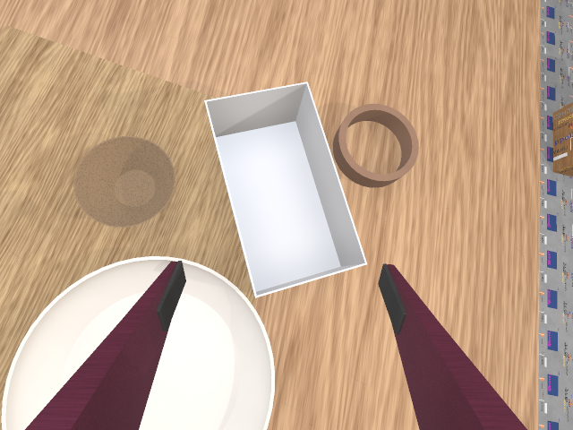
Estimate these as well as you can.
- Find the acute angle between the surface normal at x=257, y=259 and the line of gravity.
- 0°
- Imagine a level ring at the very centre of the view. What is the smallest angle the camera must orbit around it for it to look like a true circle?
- 14°
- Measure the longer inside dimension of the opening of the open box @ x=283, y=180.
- 17.1 cm
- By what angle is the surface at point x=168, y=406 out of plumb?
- 90°
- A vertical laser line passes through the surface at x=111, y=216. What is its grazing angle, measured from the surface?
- 44°
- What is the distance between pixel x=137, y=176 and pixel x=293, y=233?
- 17.1 cm
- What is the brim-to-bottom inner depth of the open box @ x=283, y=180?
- 6.9 cm
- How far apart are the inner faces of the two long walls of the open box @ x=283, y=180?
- 9.3 cm
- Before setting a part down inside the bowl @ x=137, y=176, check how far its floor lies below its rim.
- 2.5 cm
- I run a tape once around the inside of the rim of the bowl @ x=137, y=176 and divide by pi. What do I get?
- 8.8 cm
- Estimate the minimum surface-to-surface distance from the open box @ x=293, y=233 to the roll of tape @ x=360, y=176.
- 3.0 cm
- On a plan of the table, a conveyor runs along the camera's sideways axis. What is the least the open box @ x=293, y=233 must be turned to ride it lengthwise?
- 74°
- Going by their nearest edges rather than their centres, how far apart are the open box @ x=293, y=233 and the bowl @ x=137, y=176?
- 4.4 cm
